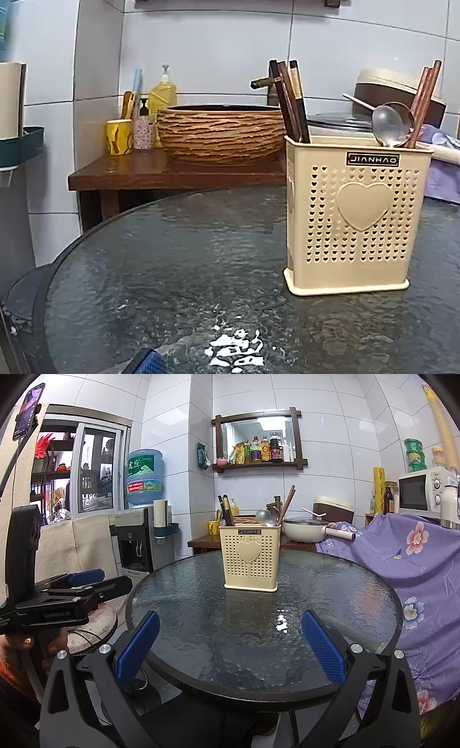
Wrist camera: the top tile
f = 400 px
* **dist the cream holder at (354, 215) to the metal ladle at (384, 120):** 4.3 inches.
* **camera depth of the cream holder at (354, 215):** 14.8 inches.
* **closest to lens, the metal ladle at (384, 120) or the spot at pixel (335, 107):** The metal ladle at (384, 120).
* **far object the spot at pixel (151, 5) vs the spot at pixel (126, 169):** The spot at pixel (151, 5).
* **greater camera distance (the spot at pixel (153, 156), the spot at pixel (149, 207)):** The spot at pixel (153, 156).
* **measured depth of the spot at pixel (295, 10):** 51.7 inches.
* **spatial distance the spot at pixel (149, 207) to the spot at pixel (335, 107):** 35.8 inches.
